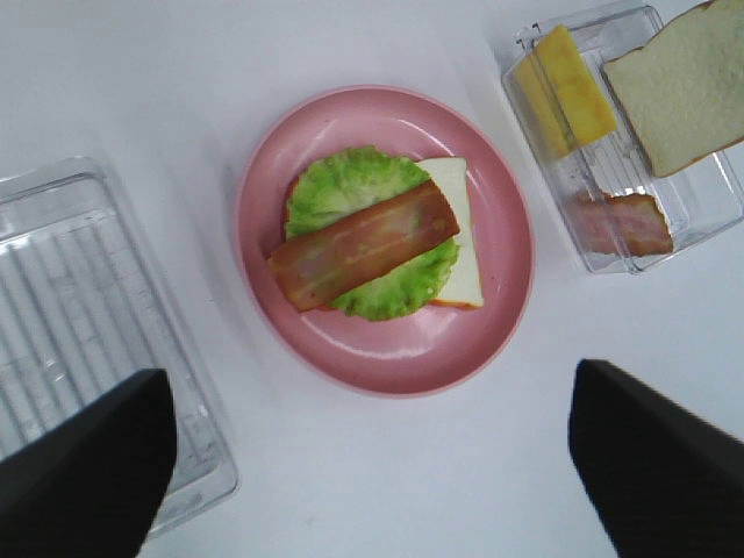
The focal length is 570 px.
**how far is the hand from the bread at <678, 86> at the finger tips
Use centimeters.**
43.2 centimetres.

